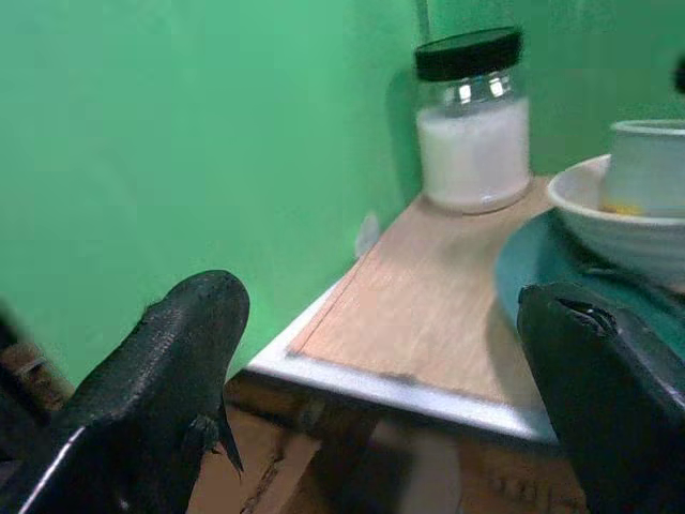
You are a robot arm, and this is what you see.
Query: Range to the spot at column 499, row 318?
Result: Roughly 287 millimeters.
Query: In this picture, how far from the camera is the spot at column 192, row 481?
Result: Roughly 72 millimeters from the viewpoint.
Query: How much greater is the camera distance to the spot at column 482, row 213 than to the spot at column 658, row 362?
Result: I'd say 354 millimeters.
